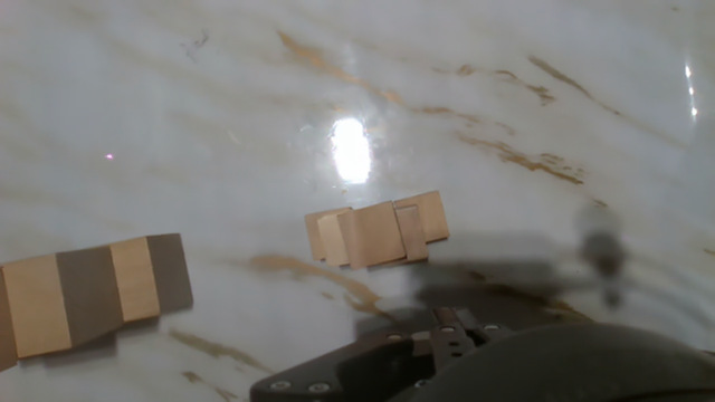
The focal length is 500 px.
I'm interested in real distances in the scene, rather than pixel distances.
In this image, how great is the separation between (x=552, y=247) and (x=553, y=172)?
51 millimetres

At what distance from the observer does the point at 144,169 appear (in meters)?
0.352

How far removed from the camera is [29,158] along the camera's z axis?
353 mm

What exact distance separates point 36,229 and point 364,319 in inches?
9.32

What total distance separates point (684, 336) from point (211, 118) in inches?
13.96

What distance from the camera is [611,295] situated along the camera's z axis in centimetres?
34.3

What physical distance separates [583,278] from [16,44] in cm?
42.5

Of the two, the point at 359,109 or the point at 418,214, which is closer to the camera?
the point at 418,214

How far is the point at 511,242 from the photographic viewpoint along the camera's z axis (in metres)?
0.345

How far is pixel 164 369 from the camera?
35.1cm

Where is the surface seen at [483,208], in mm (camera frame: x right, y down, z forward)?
(81, 4, 346)

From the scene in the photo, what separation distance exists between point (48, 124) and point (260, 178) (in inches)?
6.00

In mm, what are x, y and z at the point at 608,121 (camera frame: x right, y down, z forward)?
(165, -55, 343)

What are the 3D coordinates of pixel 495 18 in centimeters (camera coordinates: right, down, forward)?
(8.9, -12.6, 34.5)

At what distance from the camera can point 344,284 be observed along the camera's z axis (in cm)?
34.8

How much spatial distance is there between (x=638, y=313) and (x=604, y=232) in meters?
0.059

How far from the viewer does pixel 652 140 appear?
343 mm

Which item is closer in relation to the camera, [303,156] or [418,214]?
[418,214]

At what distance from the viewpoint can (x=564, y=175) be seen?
0.344 meters

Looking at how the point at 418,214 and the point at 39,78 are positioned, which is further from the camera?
the point at 39,78

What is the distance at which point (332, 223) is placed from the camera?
28.0 cm
